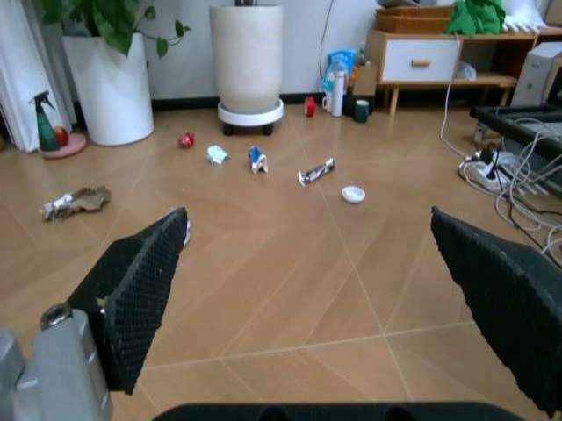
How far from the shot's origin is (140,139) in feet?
5.111

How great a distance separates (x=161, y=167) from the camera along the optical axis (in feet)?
4.319

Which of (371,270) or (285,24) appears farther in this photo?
(285,24)

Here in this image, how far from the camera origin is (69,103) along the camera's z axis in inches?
64.41

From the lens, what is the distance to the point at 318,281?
811mm

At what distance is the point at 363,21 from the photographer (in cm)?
190.4

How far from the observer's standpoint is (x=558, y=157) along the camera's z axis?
1.094 m

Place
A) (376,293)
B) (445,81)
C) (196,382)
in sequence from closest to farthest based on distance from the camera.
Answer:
(196,382)
(376,293)
(445,81)

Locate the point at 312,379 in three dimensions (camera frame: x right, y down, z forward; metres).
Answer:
(0.071, 0.272, 0.606)

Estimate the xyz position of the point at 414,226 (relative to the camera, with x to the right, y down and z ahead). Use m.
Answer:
(0.477, 0.041, 0.999)

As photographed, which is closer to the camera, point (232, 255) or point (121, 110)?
point (232, 255)

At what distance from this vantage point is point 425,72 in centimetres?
175.8

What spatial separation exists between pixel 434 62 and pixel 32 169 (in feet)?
7.274

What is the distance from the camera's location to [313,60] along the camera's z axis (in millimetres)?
1961

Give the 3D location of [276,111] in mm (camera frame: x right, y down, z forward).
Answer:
(-18, -417, 1581)

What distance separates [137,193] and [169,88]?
0.973 metres

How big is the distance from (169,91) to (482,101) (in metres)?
2.243

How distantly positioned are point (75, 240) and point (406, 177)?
1302mm

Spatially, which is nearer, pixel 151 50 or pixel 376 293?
pixel 376 293

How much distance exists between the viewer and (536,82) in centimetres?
165.0

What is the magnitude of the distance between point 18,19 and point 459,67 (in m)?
2.425

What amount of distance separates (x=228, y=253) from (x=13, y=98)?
50.41 inches

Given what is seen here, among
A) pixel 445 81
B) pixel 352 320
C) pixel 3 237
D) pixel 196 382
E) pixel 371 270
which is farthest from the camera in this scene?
pixel 445 81
